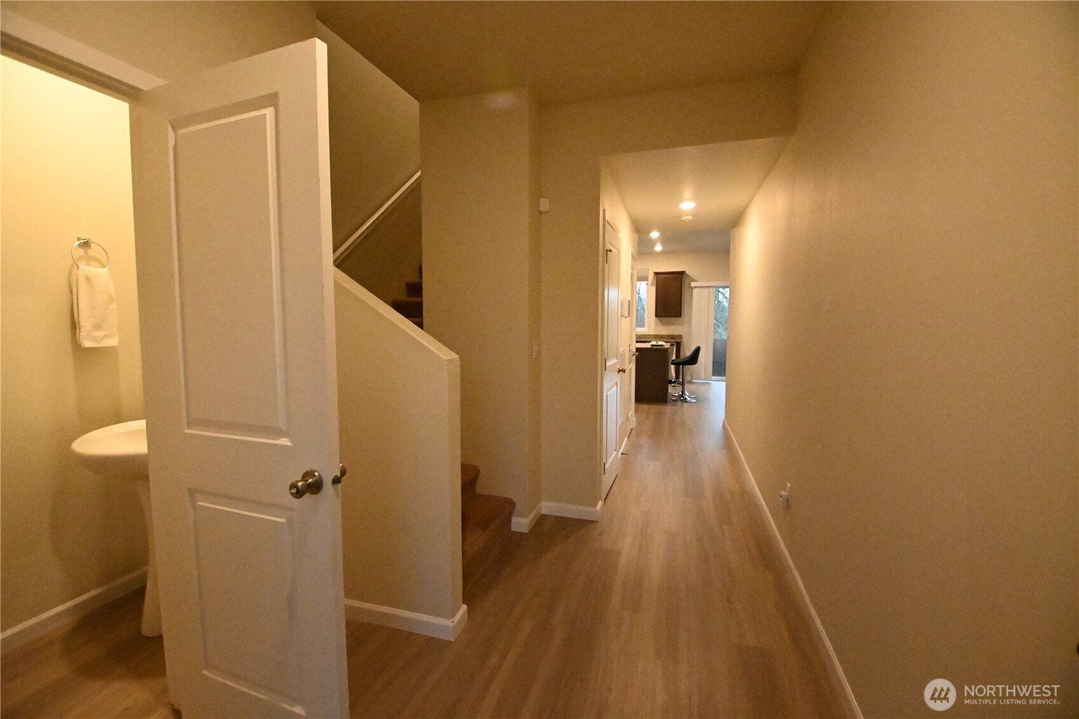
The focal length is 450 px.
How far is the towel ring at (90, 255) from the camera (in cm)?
199.8
